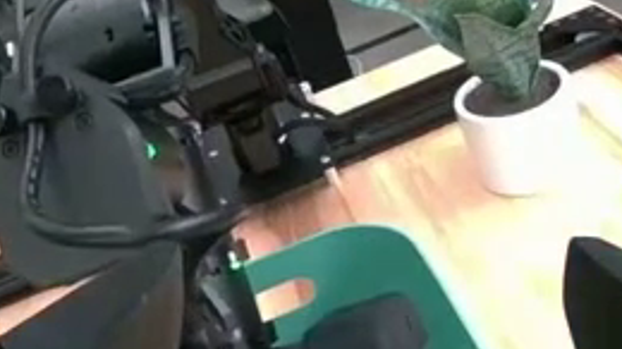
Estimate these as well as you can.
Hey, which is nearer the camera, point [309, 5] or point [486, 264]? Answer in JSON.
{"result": "point [486, 264]"}
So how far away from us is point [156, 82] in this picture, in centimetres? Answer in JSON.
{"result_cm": 27.3}
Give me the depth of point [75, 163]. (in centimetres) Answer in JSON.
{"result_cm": 27.3}
